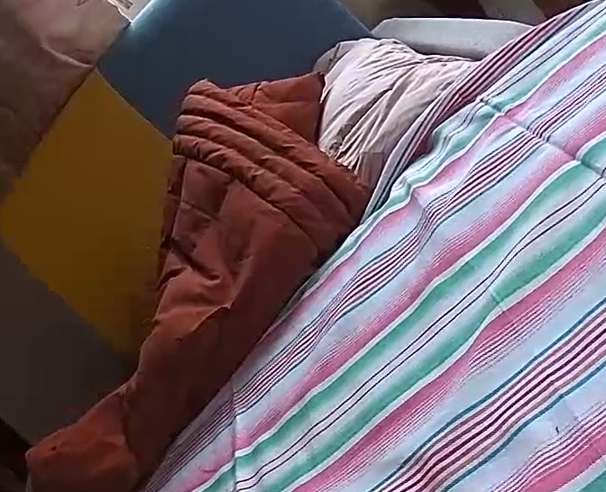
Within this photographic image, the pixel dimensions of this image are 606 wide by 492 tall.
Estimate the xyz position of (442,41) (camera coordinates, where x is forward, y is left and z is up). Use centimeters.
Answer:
(69.5, -17.4, 28.1)

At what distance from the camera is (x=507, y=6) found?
107.6 cm

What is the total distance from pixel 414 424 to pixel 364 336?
3.91 inches

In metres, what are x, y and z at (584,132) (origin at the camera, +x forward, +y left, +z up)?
(0.335, -0.184, 0.084)

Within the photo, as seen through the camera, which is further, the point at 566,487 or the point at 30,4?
the point at 30,4

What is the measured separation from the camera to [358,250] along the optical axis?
1.507 ft

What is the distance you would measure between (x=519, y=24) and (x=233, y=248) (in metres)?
0.401

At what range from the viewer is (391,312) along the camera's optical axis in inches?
14.73

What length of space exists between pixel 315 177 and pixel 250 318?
14.9 centimetres

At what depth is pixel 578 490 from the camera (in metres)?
0.189

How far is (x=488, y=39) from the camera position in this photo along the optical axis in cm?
59.3

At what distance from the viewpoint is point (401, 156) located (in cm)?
51.1

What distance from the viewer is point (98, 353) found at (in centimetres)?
107.1

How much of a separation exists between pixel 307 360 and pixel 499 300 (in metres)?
0.168

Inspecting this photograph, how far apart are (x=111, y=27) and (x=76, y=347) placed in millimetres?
634

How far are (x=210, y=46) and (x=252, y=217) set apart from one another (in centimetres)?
54.5

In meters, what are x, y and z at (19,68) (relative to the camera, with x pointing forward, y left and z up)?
(0.965, 0.567, 0.374)

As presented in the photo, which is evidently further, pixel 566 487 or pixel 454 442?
pixel 454 442

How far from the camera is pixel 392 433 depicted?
11.80 inches

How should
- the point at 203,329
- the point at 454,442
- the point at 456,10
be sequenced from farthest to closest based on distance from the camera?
the point at 456,10 → the point at 203,329 → the point at 454,442

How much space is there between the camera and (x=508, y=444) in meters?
0.234

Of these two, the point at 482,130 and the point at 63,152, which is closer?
the point at 482,130

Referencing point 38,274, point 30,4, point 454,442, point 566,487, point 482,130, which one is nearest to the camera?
point 566,487
